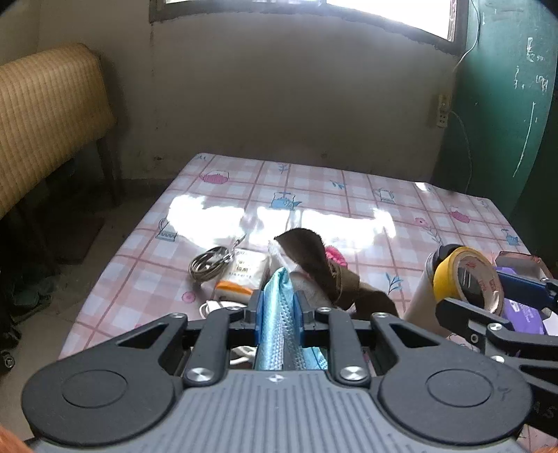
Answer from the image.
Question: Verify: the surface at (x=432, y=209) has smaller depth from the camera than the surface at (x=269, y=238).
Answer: no

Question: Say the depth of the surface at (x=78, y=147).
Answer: around 64.5 centimetres

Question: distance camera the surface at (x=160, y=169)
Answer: around 110.0 centimetres

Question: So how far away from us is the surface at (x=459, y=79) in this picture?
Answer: around 79.3 centimetres

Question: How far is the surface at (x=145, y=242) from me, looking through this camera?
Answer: around 35.3 centimetres

